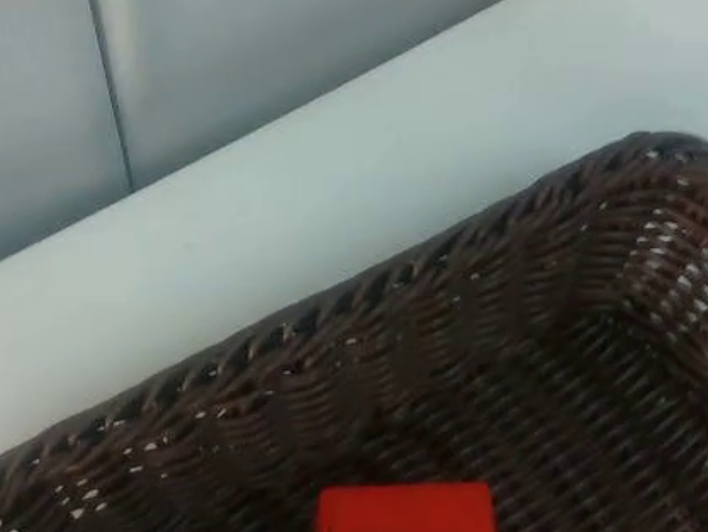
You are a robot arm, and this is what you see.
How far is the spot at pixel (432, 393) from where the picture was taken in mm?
The camera is 370 mm from the spot at pixel (432, 393).
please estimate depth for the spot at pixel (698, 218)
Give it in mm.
About 358 mm.
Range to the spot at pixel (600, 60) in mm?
Approximately 456 mm.
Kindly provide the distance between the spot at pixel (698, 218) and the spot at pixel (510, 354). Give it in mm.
Approximately 79 mm.
